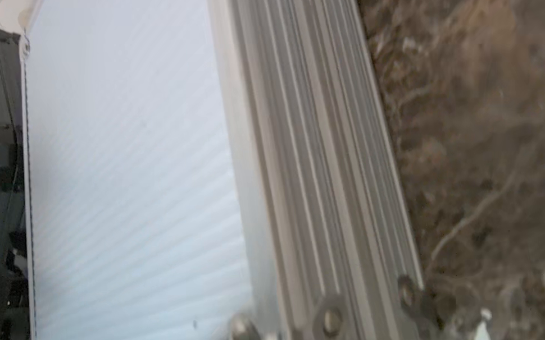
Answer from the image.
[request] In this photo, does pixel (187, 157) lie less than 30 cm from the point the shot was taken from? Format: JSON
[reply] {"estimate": true}
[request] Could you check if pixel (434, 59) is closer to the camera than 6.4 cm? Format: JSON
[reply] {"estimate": false}
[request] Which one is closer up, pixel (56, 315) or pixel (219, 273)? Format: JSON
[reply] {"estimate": "pixel (219, 273)"}
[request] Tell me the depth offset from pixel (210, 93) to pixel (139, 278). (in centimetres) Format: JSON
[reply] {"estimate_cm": 2.6}
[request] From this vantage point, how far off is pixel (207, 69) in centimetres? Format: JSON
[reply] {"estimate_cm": 10.8}
